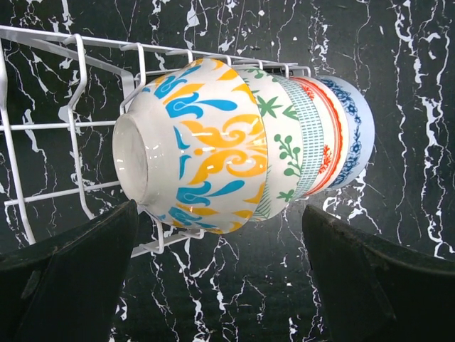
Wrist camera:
**Question:** left or right to line up w/ the dish rack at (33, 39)?
**Answer:** left

**Question:** For the next grasp on the bowl at (190, 142), shift left or shift right?
**Answer:** left

**Question:** Along the gripper's pointing direction, how far is the fingertip plane from the dish rack?
**Answer:** approx. 8.9 centimetres

**Question:** Compute the distance along the gripper's forward axis from the finger tips to the bowl at (190, 142).
**Answer:** approx. 2.1 centimetres

